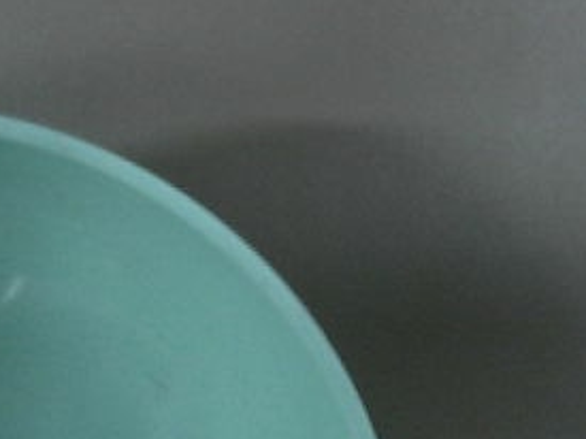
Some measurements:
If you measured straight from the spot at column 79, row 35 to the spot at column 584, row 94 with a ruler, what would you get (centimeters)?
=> 10.7 centimeters
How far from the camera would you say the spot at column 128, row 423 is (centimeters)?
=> 21.1 centimeters
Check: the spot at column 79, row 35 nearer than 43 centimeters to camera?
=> yes
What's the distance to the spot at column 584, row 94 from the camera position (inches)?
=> 8.3 inches
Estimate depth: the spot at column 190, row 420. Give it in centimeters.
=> 20.7 centimeters
